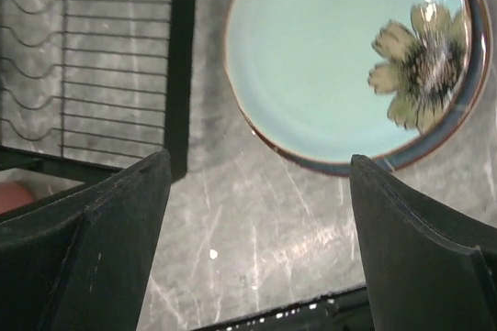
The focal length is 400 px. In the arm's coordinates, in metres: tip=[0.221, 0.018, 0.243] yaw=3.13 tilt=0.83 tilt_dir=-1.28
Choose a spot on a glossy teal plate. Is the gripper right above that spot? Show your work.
Glossy teal plate: at (348, 47)
Going straight down, the gripper lands at: (340, 111)
Error right in the image ≈ 0.006 m
Error up in the image ≈ 0.055 m
Image right, in the arm's axes = (cos(yaw), sin(yaw)) = (cos(3.13), sin(3.13)) = (-1.000, 0.012)
Image up, in the arm's axes = (-sin(yaw), cos(yaw)) = (-0.012, -1.000)
Move = error right × image right + error up × image up = 0.006 × (-1.000, 0.012) + 0.055 × (-0.012, -1.000) = (-0.007, -0.055) m
Target = tip + move = (0.221, 0.018) + (-0.007, -0.055) = (0.214, -0.037) m
Distance to move = √((-0.007)² + (-0.055)²) = 0.055 m
Lined up (within 0.02 m)? 0.055 ≥ 0.02, so no
